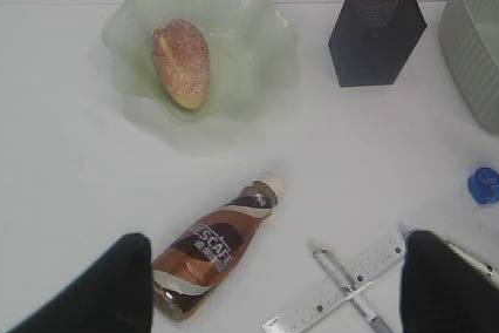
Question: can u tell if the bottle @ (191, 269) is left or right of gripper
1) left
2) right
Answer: 1

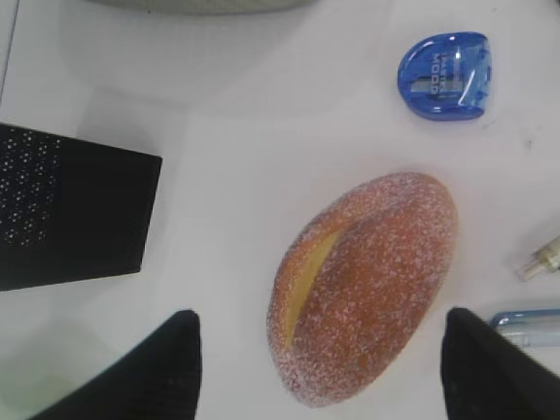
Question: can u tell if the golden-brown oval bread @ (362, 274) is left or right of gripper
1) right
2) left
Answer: 1

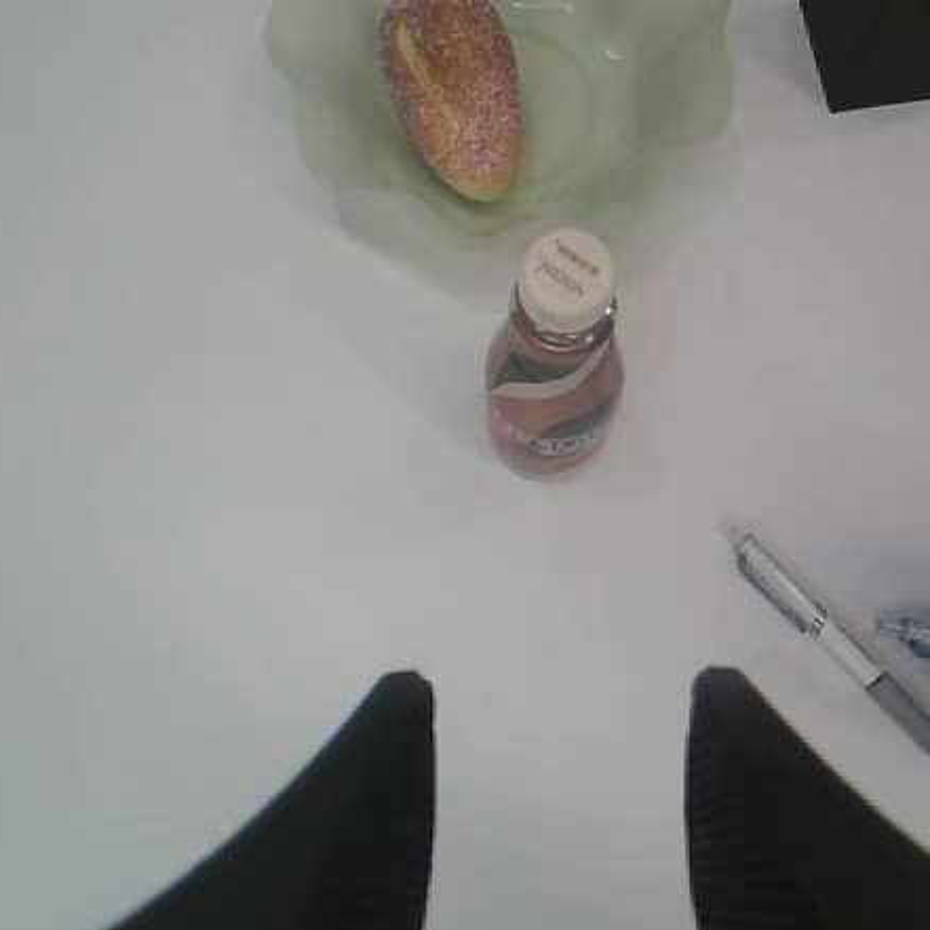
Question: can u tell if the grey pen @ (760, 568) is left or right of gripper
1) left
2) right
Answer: 2

